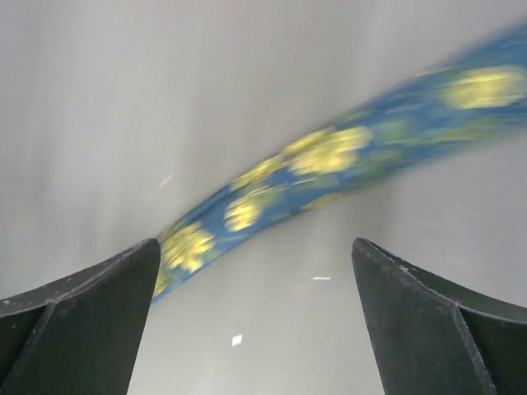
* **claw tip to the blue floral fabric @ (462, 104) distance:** 14.1 cm
